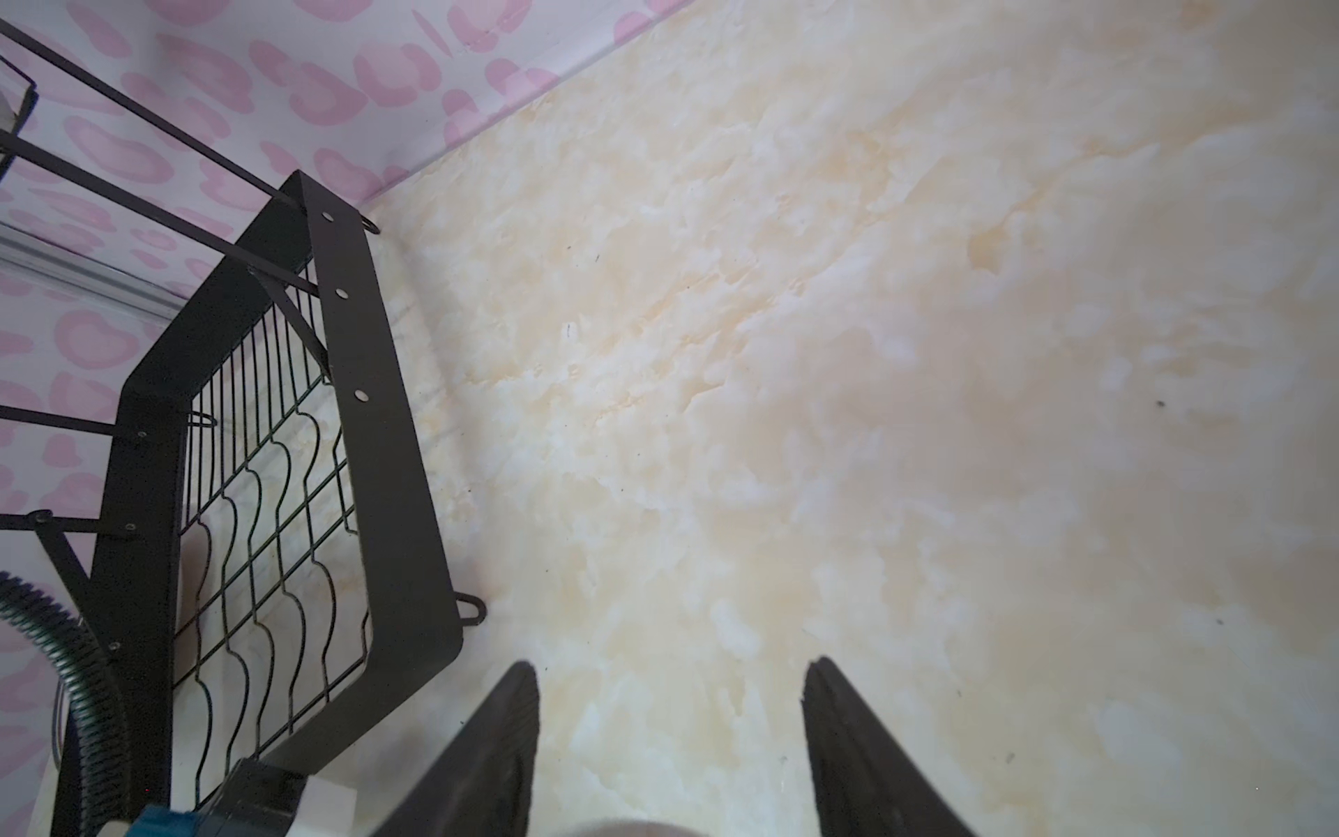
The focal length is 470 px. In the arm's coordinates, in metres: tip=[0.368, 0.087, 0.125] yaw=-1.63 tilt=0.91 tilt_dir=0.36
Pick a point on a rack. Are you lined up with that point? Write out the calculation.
Rack: at (392, 471)
Going straight down, the gripper lands at: (796, 643)
Error right in the image ≈ -0.209 m
Error up in the image ≈ 0.077 m
Image right, in the arm's axes = (cos(yaw), sin(yaw)) = (cos(-1.63), sin(-1.63)) = (-0.059, -0.998)
Image up, in the arm's axes = (-sin(yaw), cos(yaw)) = (0.998, -0.059)
Move = error right * image right + error up * image up = -0.209 * (-0.059, -0.998) + 0.077 * (0.998, -0.059) = (0.089, 0.204) m
Target = tip + move = (0.368, 0.087) + (0.089, 0.204) = (0.457, 0.291) m
Distance to move = sqrt(0.089^2 + 0.204^2) = 0.223 m
Lined up (within 0.02 m)? 0.223 >= 0.02, so no
